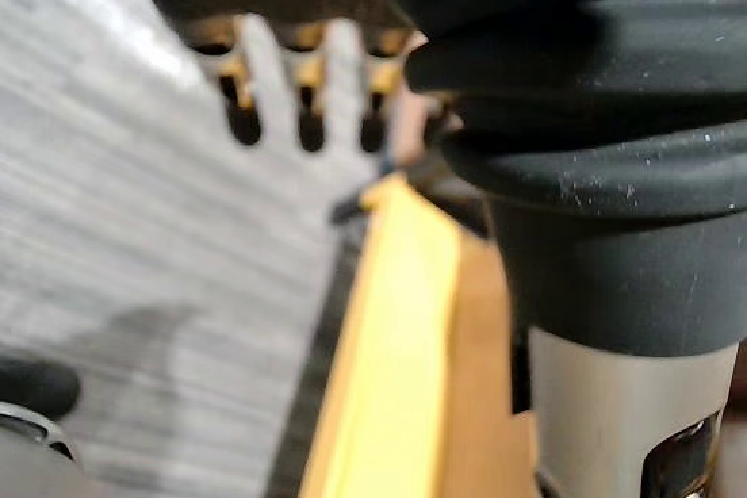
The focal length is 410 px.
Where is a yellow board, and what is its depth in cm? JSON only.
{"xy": [372, 472], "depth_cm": 48.9}
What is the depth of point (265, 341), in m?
0.679
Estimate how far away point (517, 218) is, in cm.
6.2
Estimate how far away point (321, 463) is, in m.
0.491
